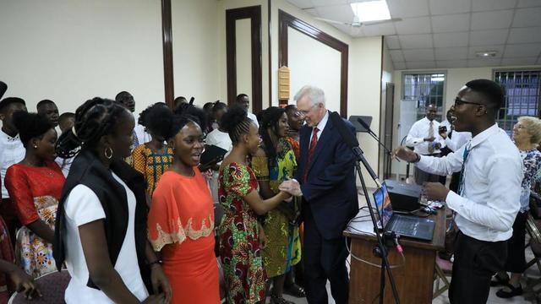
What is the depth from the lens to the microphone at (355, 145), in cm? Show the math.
Opposite edges: (333, 111), (379, 187)
Actual size across the view ~ 40.4 cm
Size in the image = sqrt((379 - 333)**2 + (187 - 111)**2) = 89 px
Focal length ~ 350 px
Distance = focal length * actual size / size in the image = 350 * 40.4 / 89 = 158.9 cm
